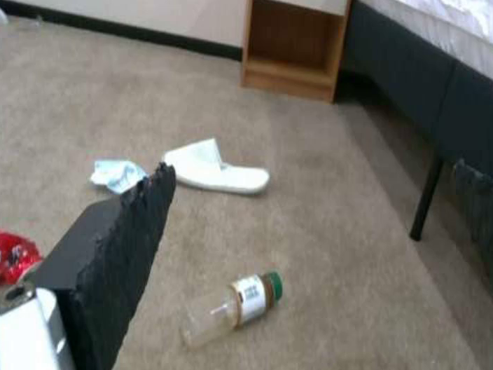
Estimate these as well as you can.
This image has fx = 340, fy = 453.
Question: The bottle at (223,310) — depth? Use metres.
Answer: It's 0.526 m away.

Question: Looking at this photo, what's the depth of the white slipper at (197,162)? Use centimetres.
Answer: 84.6 cm.

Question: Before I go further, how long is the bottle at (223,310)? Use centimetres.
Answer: Around 17.5 cm long.

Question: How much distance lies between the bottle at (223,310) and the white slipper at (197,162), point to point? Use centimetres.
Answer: I'd say 38.8 cm.

